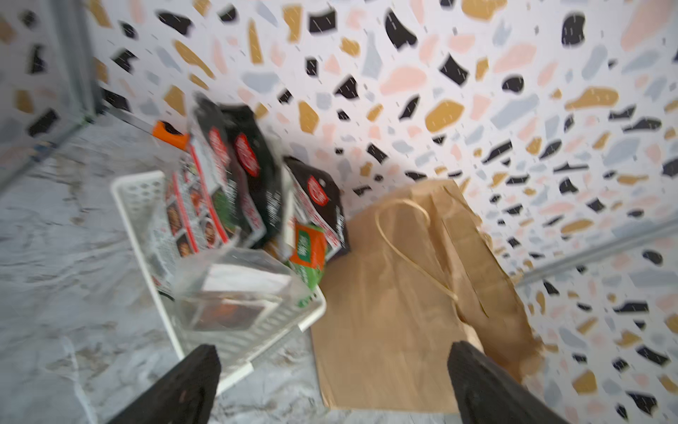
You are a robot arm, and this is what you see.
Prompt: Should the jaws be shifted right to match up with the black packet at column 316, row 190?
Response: no

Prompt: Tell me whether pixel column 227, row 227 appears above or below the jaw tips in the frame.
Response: above

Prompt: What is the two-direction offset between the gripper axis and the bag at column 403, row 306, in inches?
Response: 3.3 inches to the right / 5.2 inches down

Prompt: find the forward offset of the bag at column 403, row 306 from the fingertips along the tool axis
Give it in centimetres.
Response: ~15.4 centimetres

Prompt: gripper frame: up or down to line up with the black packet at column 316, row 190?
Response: down

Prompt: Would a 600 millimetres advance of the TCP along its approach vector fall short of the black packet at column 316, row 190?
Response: no

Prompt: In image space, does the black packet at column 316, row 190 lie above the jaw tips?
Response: yes

